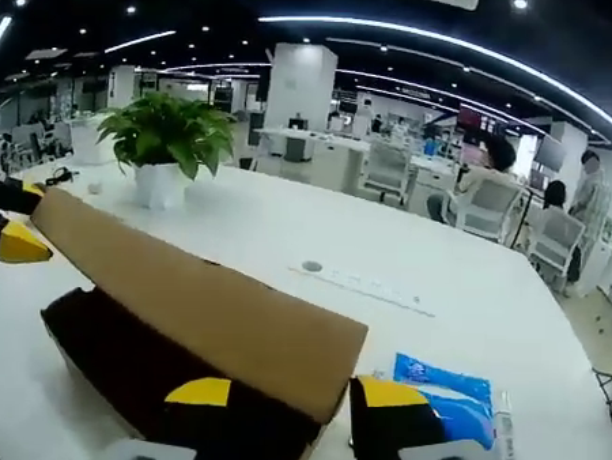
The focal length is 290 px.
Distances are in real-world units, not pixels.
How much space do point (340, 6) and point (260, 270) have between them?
417.3 centimetres

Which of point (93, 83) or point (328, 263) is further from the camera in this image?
point (93, 83)

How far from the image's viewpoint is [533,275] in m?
0.722

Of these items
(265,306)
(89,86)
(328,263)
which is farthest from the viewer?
(89,86)

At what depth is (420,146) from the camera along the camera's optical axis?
5.274 m

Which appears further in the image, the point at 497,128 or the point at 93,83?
the point at 93,83

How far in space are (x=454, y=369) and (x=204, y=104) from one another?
769 millimetres

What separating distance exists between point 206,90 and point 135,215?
635.8cm

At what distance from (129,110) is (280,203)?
515 millimetres

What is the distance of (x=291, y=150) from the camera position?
4.874m

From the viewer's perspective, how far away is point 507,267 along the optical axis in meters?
0.737

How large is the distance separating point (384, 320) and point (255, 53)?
6.621 meters

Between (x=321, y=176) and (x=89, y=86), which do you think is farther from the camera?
(x=89, y=86)

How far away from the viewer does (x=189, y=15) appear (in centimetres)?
353.0

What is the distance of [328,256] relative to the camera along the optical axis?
0.605 m

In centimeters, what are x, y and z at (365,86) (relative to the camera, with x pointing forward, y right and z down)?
(598.7, 140.6, -334.2)

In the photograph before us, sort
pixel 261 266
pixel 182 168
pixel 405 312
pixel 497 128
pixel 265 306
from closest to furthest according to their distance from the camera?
1. pixel 265 306
2. pixel 405 312
3. pixel 261 266
4. pixel 182 168
5. pixel 497 128

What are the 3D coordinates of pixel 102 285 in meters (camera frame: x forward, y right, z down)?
(0.119, -0.105, 0.027)

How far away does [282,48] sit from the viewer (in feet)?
16.437

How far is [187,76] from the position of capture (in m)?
5.960

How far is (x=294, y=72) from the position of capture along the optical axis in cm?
516.6

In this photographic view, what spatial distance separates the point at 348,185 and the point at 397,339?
308.4 cm

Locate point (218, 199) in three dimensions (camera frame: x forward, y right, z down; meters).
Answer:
(0.823, -0.259, -0.093)
